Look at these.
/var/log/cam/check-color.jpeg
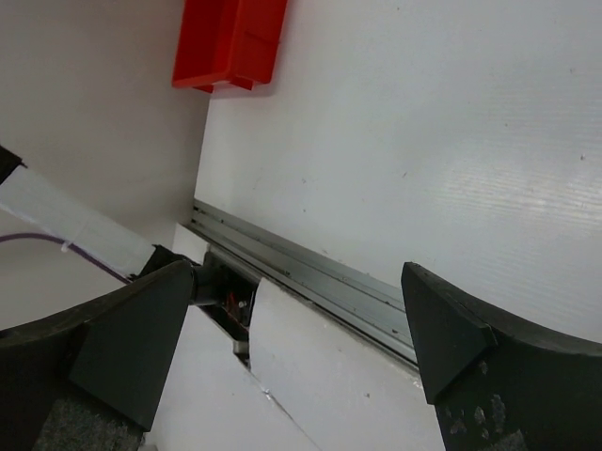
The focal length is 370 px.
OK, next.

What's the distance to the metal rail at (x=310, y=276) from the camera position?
46.6 centimetres

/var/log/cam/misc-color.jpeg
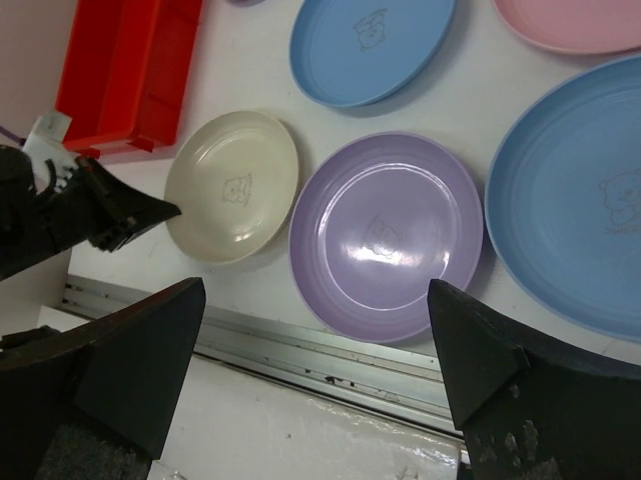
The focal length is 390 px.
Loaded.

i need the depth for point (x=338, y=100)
43.7 centimetres

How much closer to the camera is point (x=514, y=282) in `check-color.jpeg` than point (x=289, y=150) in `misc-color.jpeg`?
20.4 centimetres

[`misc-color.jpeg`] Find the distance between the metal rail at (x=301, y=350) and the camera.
42.2 centimetres

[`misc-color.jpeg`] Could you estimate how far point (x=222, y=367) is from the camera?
47.0 centimetres

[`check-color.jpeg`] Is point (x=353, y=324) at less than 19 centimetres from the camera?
no

